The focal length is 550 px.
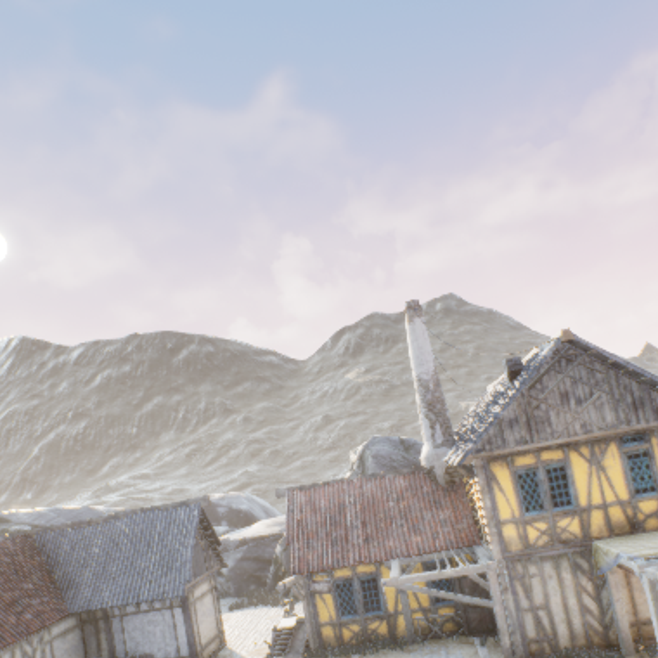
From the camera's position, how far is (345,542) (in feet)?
61.9

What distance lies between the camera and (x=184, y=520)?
2025cm

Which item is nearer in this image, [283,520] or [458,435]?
[458,435]

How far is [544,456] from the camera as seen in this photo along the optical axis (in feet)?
51.1

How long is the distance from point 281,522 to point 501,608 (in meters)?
25.8

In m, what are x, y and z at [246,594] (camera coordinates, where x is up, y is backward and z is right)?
(-15.14, -29.05, -4.62)

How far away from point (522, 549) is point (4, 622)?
15.9 metres

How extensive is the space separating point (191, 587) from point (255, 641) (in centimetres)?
408

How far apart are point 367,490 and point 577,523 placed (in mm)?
7816

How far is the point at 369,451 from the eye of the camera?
93.6 feet

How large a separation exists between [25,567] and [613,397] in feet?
67.8

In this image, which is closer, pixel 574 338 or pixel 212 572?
pixel 574 338

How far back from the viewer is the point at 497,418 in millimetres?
15116

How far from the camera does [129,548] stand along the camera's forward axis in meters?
19.7

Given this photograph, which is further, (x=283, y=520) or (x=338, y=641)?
(x=283, y=520)

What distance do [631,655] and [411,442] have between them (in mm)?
16745

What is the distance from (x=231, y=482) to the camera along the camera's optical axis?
68719mm

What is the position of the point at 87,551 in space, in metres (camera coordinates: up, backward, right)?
(-8.71, -20.11, -9.30)

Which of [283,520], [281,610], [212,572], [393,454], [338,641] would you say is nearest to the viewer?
[338,641]

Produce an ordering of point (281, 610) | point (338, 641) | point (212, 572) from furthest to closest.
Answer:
point (281, 610) → point (212, 572) → point (338, 641)

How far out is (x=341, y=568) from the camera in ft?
60.4

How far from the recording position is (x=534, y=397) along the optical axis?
15.7m

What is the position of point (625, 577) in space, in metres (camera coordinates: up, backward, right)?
(-7.03, -14.56, 8.29)
